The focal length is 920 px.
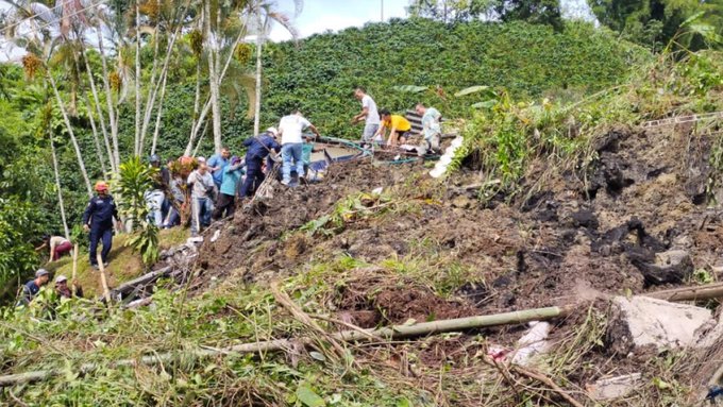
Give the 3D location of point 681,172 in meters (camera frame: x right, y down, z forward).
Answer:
(3.66, -0.35, 10.50)

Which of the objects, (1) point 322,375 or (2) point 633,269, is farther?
(2) point 633,269

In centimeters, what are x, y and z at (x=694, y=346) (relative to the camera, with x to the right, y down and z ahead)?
(238, 102, 653)

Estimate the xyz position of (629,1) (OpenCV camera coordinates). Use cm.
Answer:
(1336, -1005, 4559)

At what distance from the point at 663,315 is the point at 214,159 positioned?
949cm

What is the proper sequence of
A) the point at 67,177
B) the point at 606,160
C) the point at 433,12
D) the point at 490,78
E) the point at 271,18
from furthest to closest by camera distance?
the point at 433,12, the point at 490,78, the point at 67,177, the point at 271,18, the point at 606,160

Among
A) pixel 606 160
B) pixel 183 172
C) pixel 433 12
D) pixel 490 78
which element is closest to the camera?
pixel 606 160

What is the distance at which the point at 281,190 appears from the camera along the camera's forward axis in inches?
534

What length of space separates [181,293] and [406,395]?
2490 mm

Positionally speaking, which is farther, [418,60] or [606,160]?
[418,60]

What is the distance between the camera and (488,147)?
1252cm

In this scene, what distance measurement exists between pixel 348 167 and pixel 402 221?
3.66 m

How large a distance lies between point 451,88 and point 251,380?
28.0 metres

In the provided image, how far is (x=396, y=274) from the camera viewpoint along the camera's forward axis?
790 centimetres

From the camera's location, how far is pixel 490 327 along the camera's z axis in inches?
282

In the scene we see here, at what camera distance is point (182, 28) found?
2244cm

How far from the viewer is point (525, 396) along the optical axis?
638 centimetres

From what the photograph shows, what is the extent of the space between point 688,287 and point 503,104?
19.2 feet

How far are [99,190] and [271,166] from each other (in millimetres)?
2576

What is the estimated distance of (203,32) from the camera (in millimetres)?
20531

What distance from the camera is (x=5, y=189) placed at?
18234mm

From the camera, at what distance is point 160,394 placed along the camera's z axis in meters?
6.16

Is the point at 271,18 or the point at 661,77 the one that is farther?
the point at 271,18
